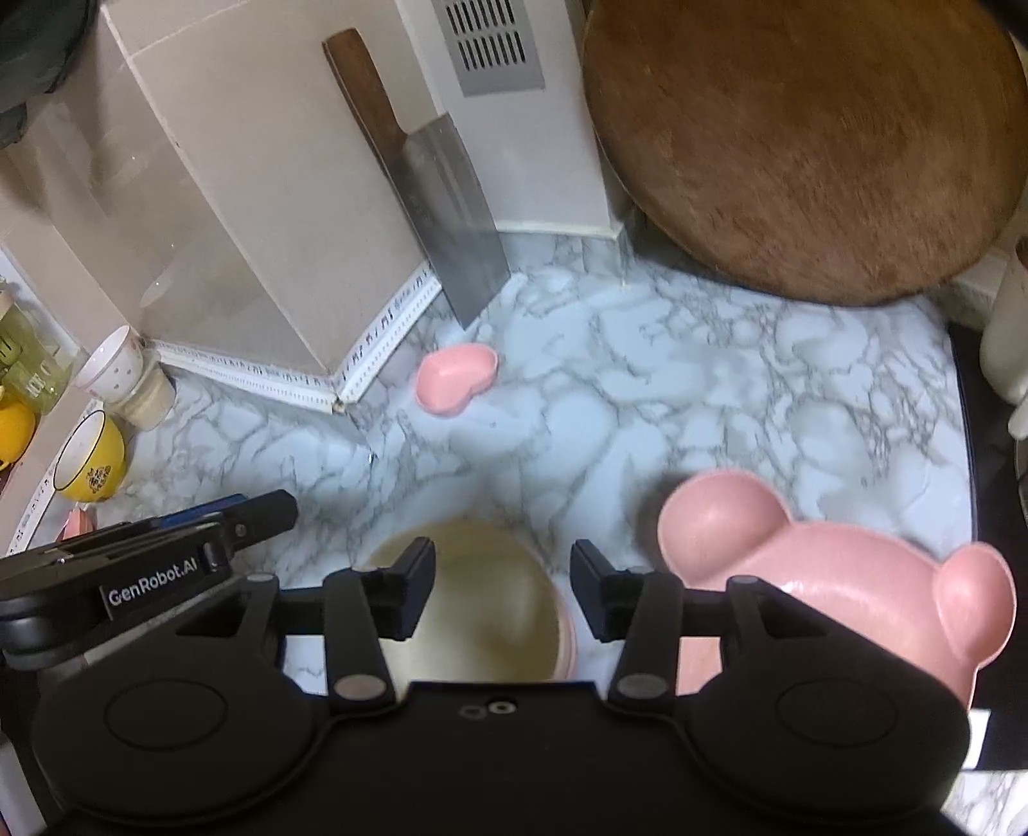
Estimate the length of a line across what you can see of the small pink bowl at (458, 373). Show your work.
Real span ~ 7.8 cm
Edge pixels: (419, 405), (487, 346)
Apparent span = sqrt((487 - 419)**2 + (405 - 346)**2) = 90 px
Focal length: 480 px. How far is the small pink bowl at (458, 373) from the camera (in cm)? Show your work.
Depth = focal length * real span / apparent span = 480 * 7.8 / 90 = 41.6 cm
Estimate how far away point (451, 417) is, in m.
0.407
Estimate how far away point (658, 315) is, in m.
0.416
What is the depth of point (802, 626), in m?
0.071
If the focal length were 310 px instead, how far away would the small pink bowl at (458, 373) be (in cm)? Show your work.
Depth = focal length * real span / apparent span = 310 * 7.8 / 90 = 26.9 cm
